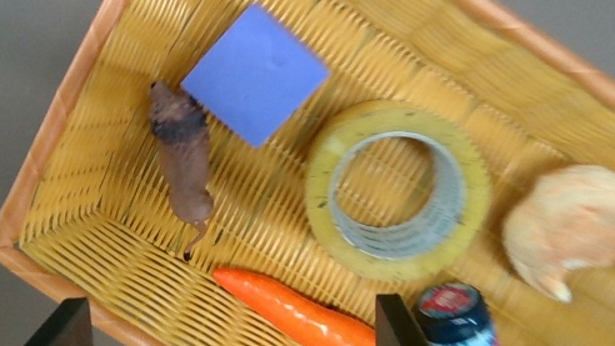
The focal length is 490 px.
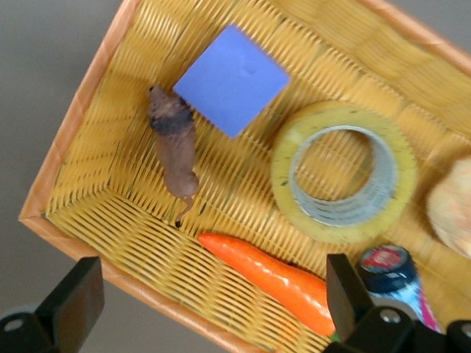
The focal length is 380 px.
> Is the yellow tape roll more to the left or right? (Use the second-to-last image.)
Right
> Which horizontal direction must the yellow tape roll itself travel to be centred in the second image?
Left
